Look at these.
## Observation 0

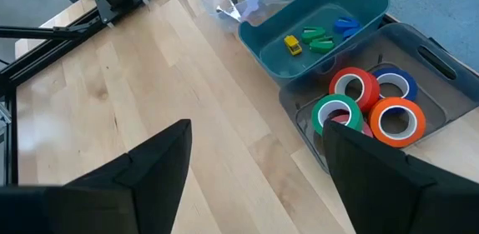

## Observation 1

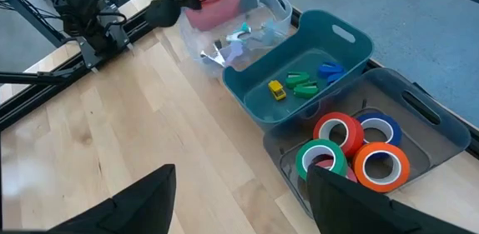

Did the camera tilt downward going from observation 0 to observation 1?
No.
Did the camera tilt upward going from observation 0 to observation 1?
Yes.
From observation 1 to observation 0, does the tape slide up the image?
Yes.
